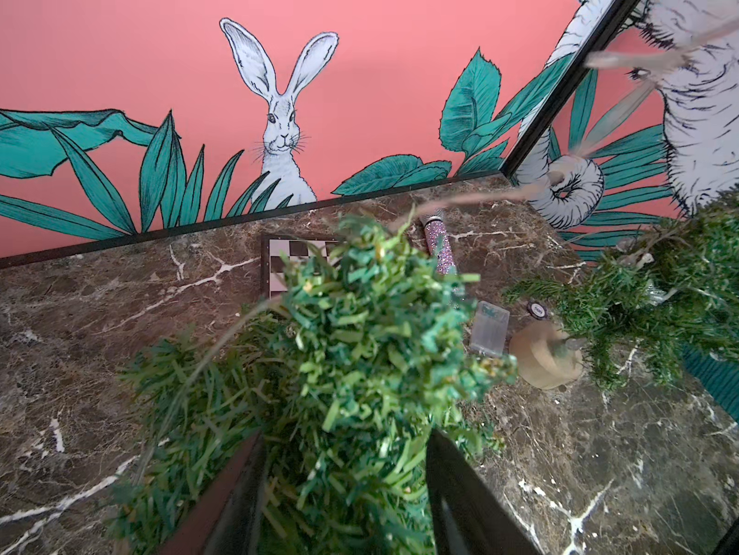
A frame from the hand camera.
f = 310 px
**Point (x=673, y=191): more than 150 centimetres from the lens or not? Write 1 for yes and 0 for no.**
0

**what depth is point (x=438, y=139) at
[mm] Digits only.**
716

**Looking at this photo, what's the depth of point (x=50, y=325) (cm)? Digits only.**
38.5

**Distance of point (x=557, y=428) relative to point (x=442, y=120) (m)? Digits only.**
0.576

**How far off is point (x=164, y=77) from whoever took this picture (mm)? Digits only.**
371

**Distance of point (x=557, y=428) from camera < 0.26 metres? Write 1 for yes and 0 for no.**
0

